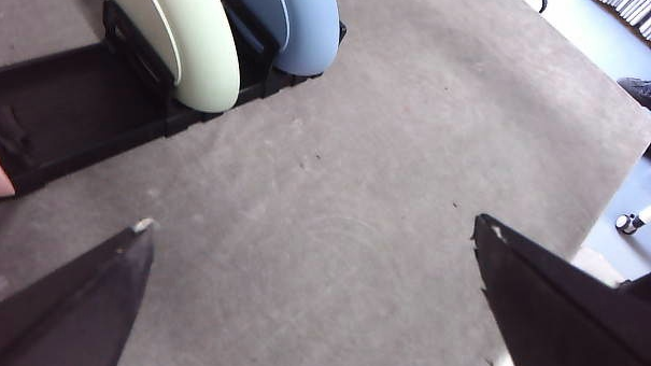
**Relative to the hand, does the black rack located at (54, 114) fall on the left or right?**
Left.

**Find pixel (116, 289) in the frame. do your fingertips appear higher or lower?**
Higher.

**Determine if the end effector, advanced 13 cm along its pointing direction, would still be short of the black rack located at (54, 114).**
Yes.

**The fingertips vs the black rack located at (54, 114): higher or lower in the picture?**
Lower.

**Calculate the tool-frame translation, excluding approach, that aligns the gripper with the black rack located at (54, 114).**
Left by 22.6 cm, down by 7.8 cm.

